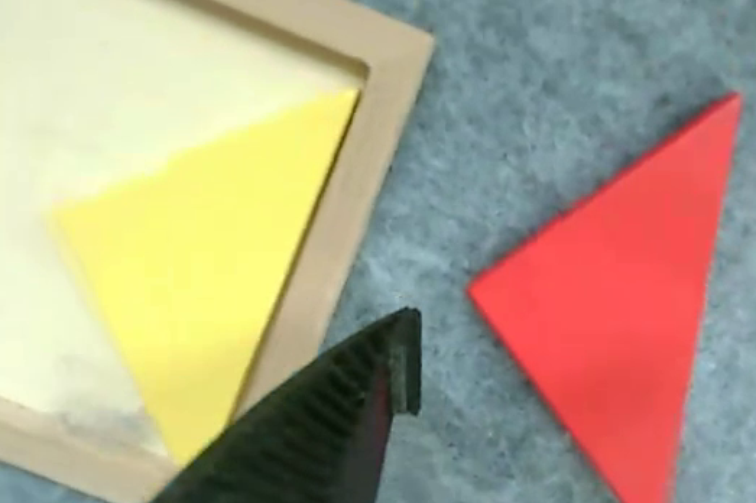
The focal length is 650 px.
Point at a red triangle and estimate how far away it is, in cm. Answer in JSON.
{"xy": [619, 278], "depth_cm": 13.5}
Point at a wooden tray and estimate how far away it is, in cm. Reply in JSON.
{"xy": [351, 184], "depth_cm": 13.4}
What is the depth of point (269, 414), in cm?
9.3
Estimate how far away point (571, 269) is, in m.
0.135
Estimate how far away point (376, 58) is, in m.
0.129
